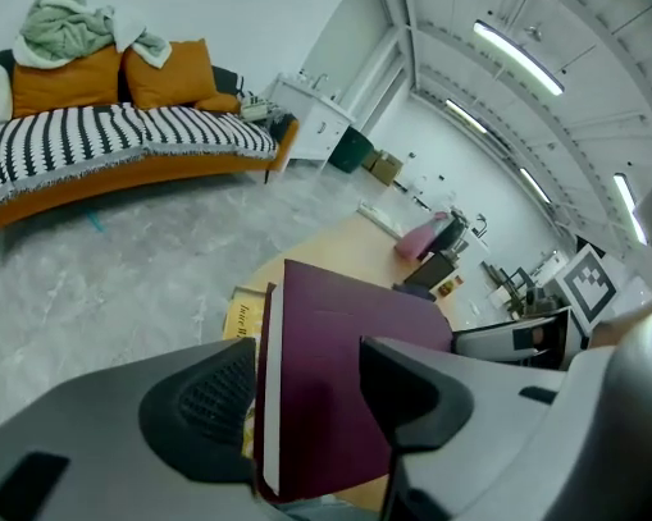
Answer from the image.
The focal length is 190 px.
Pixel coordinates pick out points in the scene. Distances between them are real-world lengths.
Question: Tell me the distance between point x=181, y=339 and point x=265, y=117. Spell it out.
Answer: One thousand two hundred ninety-four millimetres

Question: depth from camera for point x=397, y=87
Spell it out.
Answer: Three thousand three hundred sixty-seven millimetres

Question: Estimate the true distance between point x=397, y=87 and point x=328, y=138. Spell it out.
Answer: Three thousand three hundred forty millimetres

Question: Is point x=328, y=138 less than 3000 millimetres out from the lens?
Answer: Yes

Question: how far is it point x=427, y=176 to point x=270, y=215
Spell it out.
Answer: Five thousand six hundred five millimetres

